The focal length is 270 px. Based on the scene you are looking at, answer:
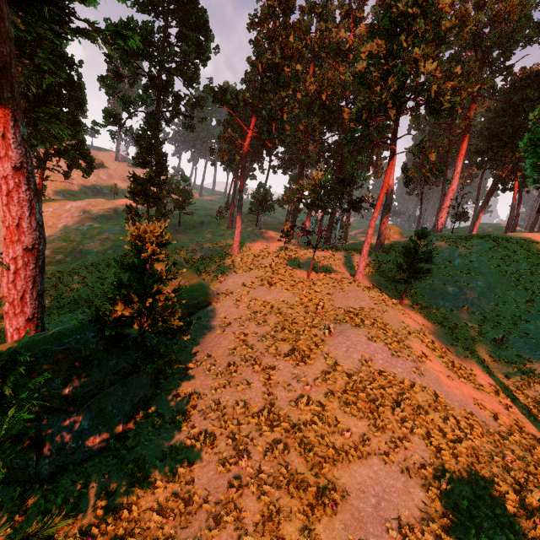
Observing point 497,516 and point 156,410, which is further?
point 156,410

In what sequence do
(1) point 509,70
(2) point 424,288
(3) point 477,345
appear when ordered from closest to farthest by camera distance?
(3) point 477,345
(2) point 424,288
(1) point 509,70

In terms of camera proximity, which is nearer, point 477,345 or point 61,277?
point 477,345

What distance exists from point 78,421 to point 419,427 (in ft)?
46.5

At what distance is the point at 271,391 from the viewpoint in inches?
483

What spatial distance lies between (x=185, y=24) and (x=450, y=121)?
57.8 metres

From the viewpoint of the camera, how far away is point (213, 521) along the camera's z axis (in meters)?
8.38

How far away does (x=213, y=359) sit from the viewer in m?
14.9

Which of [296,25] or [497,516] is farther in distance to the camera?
[296,25]

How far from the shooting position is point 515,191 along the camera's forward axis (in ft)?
127

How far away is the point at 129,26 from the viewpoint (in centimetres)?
2547

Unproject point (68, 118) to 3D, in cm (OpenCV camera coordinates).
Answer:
(-2038, -1534, 2734)

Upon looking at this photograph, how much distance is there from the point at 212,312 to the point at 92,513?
37.1 ft

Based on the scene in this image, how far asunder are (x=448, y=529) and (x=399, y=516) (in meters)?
1.37

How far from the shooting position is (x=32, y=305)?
43.4 ft

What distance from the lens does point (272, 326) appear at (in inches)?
651

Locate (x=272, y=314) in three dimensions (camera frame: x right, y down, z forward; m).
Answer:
(0.19, 2.90, 17.67)

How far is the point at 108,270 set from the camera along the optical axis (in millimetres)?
30469

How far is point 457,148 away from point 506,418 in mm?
69730

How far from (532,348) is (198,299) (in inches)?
920

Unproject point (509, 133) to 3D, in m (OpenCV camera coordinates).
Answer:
(32.84, -18.70, 37.06)

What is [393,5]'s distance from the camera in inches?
720

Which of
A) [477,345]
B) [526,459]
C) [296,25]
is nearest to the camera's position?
[526,459]
